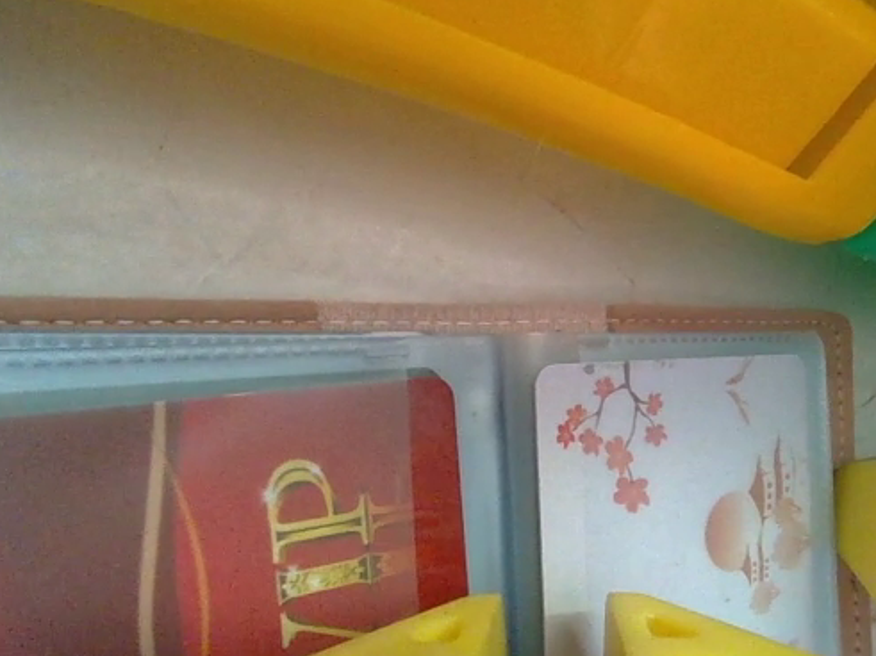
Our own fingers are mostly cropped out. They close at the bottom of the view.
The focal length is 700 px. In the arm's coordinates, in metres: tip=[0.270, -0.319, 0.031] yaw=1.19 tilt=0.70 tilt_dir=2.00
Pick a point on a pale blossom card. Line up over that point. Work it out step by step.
Pale blossom card: at (685, 466)
Spot straight below the gripper: (536, 619)
Offset right in the image ≈ 0.028 m
Offset up in the image ≈ 0.020 m
Image right, in the arm's axes = (cos(yaw), sin(yaw)) = (cos(1.19), sin(1.19)) = (0.372, 0.928)
Image up, in the arm's axes = (-sin(yaw), cos(yaw)) = (-0.928, 0.372)
Move = offset right × image right + offset up × image up = 0.028 × (0.372, 0.928) + 0.020 × (-0.928, 0.372) = (-0.008, 0.033) m
New position = tip + move = (0.270, -0.319) + (-0.008, 0.033) = (0.262, -0.286) m
Distance to move = √((-0.008)² + 0.033²) = 0.034 m
Lined up before the move (within 0.02 m)? 0.034 ≥ 0.02, so no
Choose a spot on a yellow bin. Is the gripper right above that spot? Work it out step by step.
Yellow bin: at (776, 82)
Spot straight below the gripper: (536, 619)
Offset right in the image ≈ 0.014 m
Offset up in the image ≈ 0.066 m
Image right, in the arm's axes = (cos(yaw), sin(yaw)) = (cos(1.19), sin(1.19)) = (0.372, 0.928)
Image up, in the arm's axes = (-sin(yaw), cos(yaw)) = (-0.928, 0.372)
Move = offset right × image right + offset up × image up = 0.014 × (0.372, 0.928) + 0.066 × (-0.928, 0.372) = (-0.056, 0.038) m
New position = tip + move = (0.270, -0.319) + (-0.056, 0.038) = (0.214, -0.281) m
Distance to move = √((-0.056)² + 0.038²) = 0.068 m
Lined up (within 0.02 m)? 0.068 ≥ 0.02, so no
